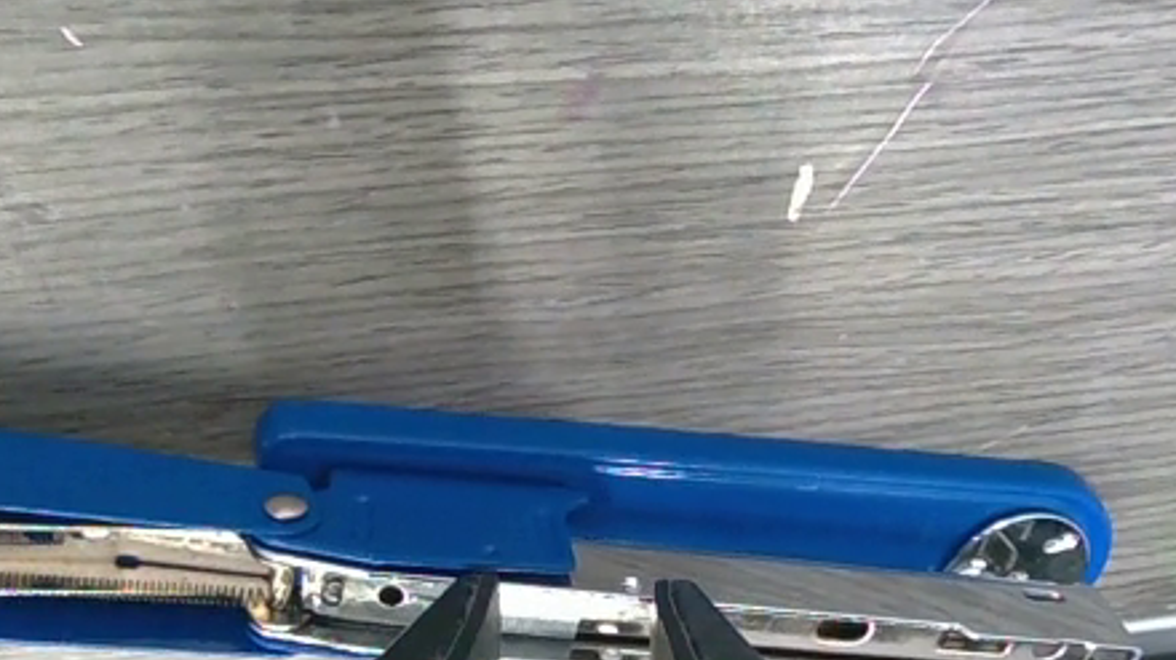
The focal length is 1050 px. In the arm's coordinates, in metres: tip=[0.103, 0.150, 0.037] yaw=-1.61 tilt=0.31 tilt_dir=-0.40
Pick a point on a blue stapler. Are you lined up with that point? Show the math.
Blue stapler: at (920, 573)
Spot straight below the gripper: (572, 588)
Offset right in the image ≈ 0.060 m
Offset up in the image ≈ -0.014 m
Image right, in the arm's axes = (cos(yaw), sin(yaw)) = (cos(-1.61), sin(-1.61)) = (-0.039, -0.999)
Image up, in the arm's axes = (-sin(yaw), cos(yaw)) = (0.999, -0.039)
Move = offset right × image right + offset up × image up = 0.060 × (-0.039, -0.999) + (-0.014) × (0.999, -0.039) = (-0.016, -0.059) m
Target = tip + move = (0.103, 0.150) + (-0.016, -0.059) = (0.087, 0.091) m
Distance to move = √((-0.016)² + (-0.059)²) = 0.061 m
Lined up (within 0.02 m)? 0.061 ≥ 0.02, so no
